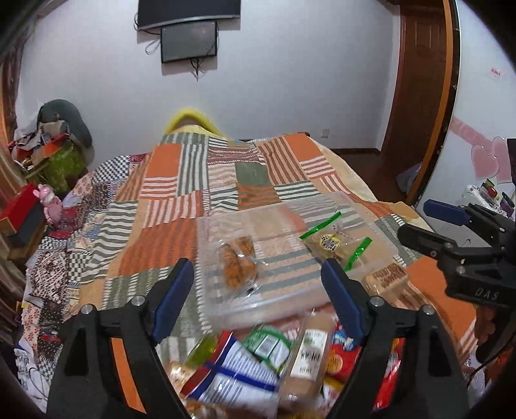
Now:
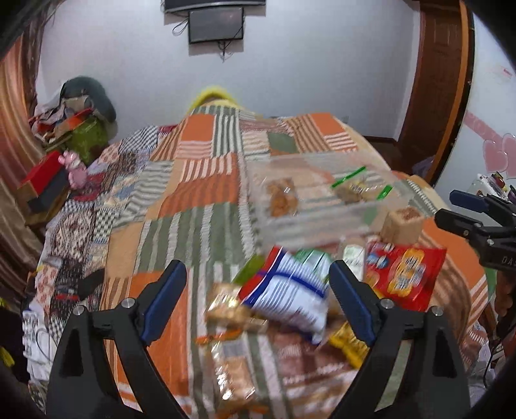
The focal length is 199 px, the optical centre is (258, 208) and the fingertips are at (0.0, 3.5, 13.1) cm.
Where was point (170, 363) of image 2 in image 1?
out of view
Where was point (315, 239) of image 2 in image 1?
[276, 313]
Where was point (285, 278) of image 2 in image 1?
[228, 377]
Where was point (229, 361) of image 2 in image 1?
out of view
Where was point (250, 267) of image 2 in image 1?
[201, 350]
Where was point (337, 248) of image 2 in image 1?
[299, 325]
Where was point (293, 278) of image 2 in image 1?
[237, 378]
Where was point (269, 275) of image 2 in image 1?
[214, 369]
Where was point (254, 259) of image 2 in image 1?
[206, 339]
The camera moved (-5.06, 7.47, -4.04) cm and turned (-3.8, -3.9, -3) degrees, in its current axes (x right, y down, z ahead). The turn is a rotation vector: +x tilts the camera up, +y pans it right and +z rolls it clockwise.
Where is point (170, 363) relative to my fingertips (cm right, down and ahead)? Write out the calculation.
Match in image 1: out of view, so can't triangulate
Estimated depth ≈ 16.1 cm
Right of the camera ≈ -10.3 cm
Down from the camera ≈ 18.1 cm
Offset = (right, down, depth) - fingertips = (-10.3, 18.1, 16.1) - (0.0, 3.5, 13.1) = (-10.3, 14.6, 3.0) cm
If I closed now, would that point be between the fingertips? no
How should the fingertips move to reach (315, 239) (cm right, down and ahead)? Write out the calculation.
Match in image 1: (276, 313)
Lens distortion: too large to triangulate
Estimated depth ≈ 27.3 cm
Right of the camera ≈ 8.2 cm
Down from the camera ≈ 4.5 cm
Offset = (right, down, depth) - fingertips = (8.2, 4.5, 27.3) - (0.0, 3.5, 13.1) = (8.2, 1.0, 14.2) cm
If I closed now, would that point be between the fingertips? no
